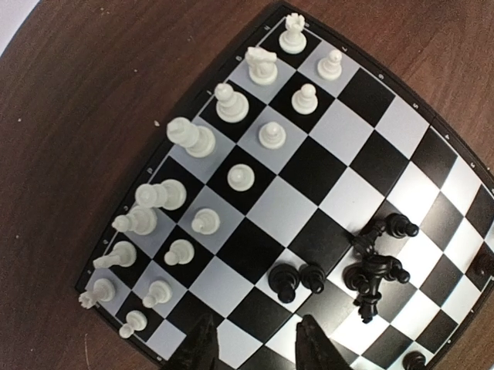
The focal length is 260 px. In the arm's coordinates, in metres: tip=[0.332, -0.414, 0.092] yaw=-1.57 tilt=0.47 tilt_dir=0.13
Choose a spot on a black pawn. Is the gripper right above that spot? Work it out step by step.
Black pawn: at (312, 277)
Spot straight below the gripper: (263, 281)
Offset right in the picture ≈ 0.029 m
Offset up in the picture ≈ 0.006 m
Picture right, in the arm's axes = (cos(yaw), sin(yaw)) = (cos(-1.57), sin(-1.57)) = (0.001, -1.000)
Picture up, in the arm's axes = (-sin(yaw), cos(yaw)) = (1.000, 0.001)
Move = offset right × picture right + offset up × picture up = 0.029 × (0.001, -1.000) + 0.006 × (1.000, 0.001) = (0.006, -0.029) m
New position = tip + move = (0.332, -0.414) + (0.006, -0.029) = (0.338, -0.443) m
Length of the move = √(0.006² + (-0.029)²) = 0.030 m
Lined up (within 0.02 m)? 0.030 ≥ 0.02, so no
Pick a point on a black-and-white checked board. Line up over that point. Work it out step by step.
Black-and-white checked board: at (374, 154)
Spot straight below the gripper: (263, 281)
Offset right in the picture ≈ 0.070 m
Offset up in the picture ≈ 0.081 m
Picture right, in the arm's axes = (cos(yaw), sin(yaw)) = (cos(-1.57), sin(-1.57)) = (0.001, -1.000)
Picture up, in the arm's axes = (-sin(yaw), cos(yaw)) = (1.000, 0.001)
Move = offset right × picture right + offset up × picture up = 0.070 × (0.001, -1.000) + 0.081 × (1.000, 0.001) = (0.081, -0.070) m
New position = tip + move = (0.332, -0.414) + (0.081, -0.070) = (0.413, -0.484) m
Length of the move = √(0.081² + (-0.070)²) = 0.107 m
Lined up before moving (within 0.02 m)? 0.107 ≥ 0.02, so no
